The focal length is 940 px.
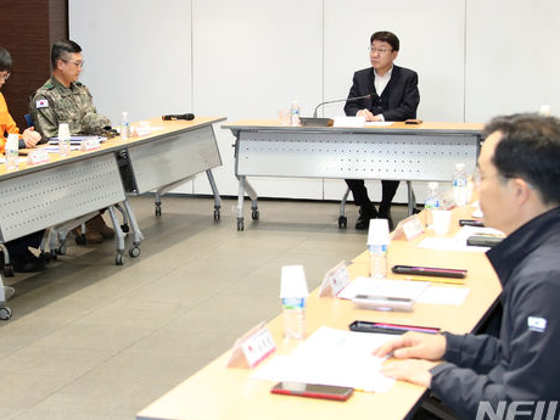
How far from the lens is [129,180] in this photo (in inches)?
256

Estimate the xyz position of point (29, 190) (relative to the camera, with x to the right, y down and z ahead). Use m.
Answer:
(-1.43, -0.11, 5.28)

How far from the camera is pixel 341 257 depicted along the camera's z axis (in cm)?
629

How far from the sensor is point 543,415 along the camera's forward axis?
1874 mm

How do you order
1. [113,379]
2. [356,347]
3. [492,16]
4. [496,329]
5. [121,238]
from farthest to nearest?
[492,16]
[121,238]
[113,379]
[496,329]
[356,347]

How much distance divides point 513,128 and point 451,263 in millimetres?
1320

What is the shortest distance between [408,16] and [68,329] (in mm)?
4394

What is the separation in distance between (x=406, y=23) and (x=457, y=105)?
81 centimetres

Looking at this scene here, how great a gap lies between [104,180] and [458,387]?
4.39m

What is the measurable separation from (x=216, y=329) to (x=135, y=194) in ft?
6.35

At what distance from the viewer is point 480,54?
7.84m

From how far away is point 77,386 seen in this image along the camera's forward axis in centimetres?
399

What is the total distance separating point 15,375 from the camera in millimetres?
4133

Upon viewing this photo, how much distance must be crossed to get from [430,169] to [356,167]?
0.54 metres

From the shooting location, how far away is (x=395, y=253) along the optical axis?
3445 millimetres

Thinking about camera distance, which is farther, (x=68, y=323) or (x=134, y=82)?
(x=134, y=82)

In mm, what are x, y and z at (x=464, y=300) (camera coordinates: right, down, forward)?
(546, 267, 2830)

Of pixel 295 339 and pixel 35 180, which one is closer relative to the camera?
pixel 295 339

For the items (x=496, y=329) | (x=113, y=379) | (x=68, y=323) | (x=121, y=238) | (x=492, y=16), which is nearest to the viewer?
(x=496, y=329)

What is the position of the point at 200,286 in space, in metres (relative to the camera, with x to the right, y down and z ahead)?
(-0.48, 0.46, 5.61)

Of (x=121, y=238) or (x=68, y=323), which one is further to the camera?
(x=121, y=238)

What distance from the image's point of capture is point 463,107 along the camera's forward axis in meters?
7.95

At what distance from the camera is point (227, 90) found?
8.47 metres
